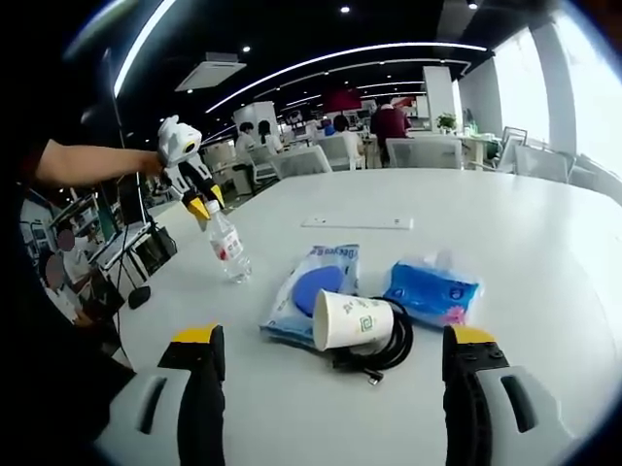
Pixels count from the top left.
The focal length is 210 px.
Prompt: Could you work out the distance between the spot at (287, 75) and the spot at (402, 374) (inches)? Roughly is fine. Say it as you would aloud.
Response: Two hundred thirty-one inches

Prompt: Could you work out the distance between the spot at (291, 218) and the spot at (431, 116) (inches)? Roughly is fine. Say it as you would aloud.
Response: Two hundred one inches

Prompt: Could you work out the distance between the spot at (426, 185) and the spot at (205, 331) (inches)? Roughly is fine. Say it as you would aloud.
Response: Thirty-four inches

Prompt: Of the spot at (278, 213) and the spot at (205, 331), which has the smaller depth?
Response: The spot at (205, 331)

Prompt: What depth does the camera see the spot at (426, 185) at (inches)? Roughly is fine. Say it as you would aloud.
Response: Thirty inches

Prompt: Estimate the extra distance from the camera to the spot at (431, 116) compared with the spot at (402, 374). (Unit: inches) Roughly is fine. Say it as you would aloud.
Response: One hundred forty-six inches

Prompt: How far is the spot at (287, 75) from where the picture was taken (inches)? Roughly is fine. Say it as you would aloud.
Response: One hundred fifty-seven inches

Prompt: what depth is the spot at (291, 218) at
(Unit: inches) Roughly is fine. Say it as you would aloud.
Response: Twenty-seven inches

